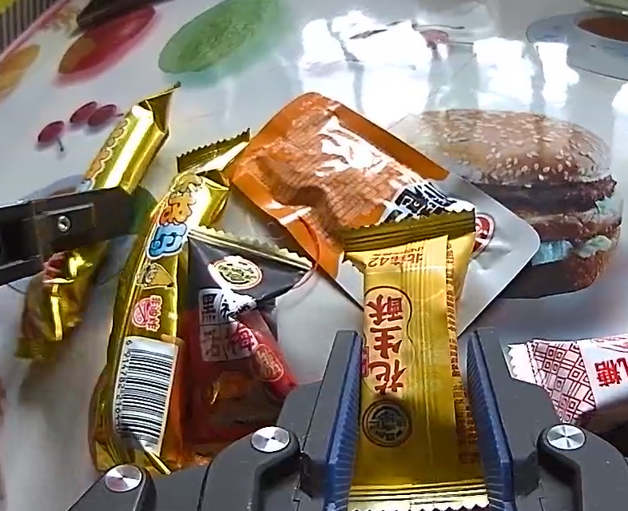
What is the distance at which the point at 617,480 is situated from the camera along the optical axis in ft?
0.196

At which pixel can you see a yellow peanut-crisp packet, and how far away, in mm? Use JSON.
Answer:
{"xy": [413, 305], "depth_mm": 122}

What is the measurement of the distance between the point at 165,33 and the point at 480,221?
25.0cm

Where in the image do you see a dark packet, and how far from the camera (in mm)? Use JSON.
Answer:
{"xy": [229, 313], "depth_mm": 125}

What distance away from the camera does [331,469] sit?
0.252 ft

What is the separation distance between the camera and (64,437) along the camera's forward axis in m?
0.149

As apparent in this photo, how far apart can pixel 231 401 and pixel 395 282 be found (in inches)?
2.14

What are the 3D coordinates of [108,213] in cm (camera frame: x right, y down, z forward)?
(-7.6, -1.4, 16.9)

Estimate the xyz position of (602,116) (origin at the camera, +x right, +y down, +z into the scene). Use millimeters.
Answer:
(110, -53, 160)

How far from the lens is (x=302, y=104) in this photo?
0.202 m

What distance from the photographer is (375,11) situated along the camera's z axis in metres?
0.240

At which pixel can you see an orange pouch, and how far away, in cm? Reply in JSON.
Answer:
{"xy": [333, 177], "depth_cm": 16.8}

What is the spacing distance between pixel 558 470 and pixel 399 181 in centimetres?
11.1

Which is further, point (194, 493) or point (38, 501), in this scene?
point (38, 501)

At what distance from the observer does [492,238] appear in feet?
0.463

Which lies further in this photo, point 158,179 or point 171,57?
point 171,57

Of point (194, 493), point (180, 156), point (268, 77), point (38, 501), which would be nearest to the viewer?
point (194, 493)

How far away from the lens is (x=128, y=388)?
12.1cm

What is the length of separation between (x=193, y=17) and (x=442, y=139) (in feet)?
0.686

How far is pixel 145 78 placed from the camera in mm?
262
